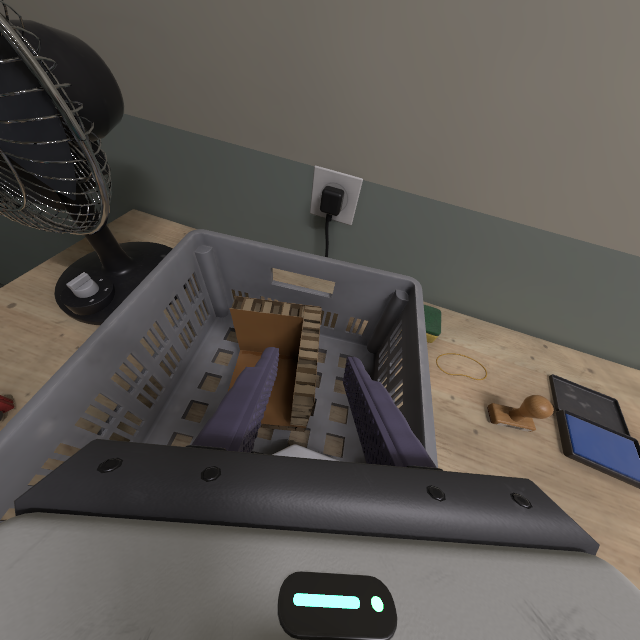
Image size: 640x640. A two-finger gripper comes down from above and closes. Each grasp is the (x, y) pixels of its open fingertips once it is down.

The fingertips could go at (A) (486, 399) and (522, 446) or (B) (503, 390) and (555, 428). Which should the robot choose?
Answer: B

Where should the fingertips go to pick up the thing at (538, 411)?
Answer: [[524, 394], [537, 429]]

